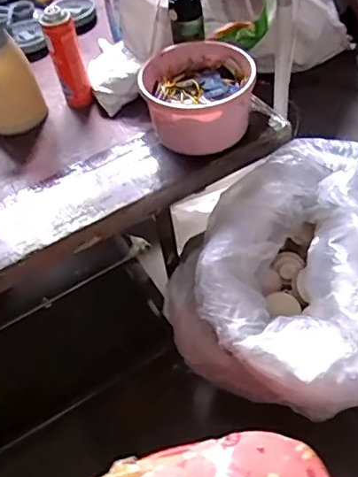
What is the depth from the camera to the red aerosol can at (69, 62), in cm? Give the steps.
Opposite edges: (50, 4), (84, 108)
True size across the view ≈ 24.4 cm
Size in pixels = √((84 − 50)² + (108 − 4)²) = 109 px
Focal length ≈ 510 px
Depth = focal length × true size / size in pixels = 510 × 24.4 / 109 = 114.2 cm
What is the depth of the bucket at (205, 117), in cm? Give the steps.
Opposite edges: (137, 81), (255, 81)
True size across the view ≈ 24.5 cm
Size in pixels = 255 − 137 = 118 px
Depth = focal length × true size / size in pixels = 510 × 24.5 / 118 = 105.9 cm
